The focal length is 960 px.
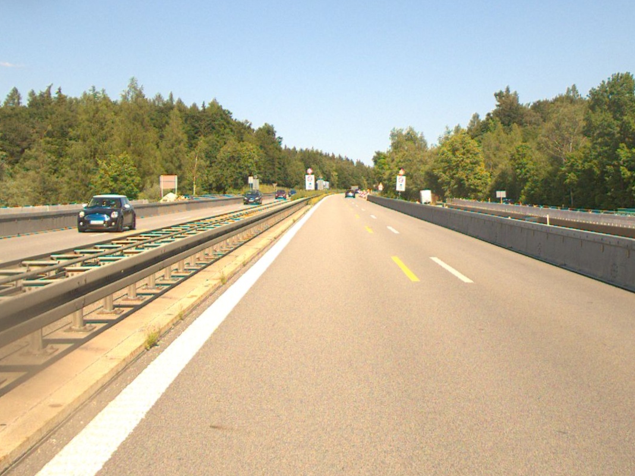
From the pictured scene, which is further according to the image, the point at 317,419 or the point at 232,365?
the point at 232,365

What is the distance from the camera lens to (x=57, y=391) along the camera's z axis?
6747 millimetres

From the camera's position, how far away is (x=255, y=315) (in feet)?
37.1

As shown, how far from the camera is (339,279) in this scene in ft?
52.4

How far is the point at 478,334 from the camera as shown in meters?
10.1

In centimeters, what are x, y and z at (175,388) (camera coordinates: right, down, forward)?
(-105, 106, 723)

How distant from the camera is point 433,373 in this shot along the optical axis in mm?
8019

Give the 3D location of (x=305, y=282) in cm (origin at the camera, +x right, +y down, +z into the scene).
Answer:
(-17, 67, 1522)

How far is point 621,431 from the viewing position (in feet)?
20.1

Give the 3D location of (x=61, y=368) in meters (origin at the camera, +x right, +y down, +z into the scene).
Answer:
(-1.97, 0.96, 7.57)

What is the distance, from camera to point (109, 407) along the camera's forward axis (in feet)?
21.7

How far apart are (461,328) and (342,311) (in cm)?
186

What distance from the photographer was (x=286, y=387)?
24.1 feet

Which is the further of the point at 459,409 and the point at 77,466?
the point at 459,409

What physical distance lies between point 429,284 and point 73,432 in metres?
9.83

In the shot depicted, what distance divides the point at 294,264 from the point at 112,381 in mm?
11396

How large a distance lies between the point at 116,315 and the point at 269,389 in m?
3.84

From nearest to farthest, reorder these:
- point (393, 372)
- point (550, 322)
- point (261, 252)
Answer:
point (393, 372) → point (550, 322) → point (261, 252)

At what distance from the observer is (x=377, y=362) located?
8418 mm

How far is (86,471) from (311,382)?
2.67 meters

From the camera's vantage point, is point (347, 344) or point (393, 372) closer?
point (393, 372)

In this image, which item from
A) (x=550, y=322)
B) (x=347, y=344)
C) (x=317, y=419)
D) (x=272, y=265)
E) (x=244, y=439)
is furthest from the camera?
(x=272, y=265)

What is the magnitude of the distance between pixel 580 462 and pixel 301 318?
233 inches
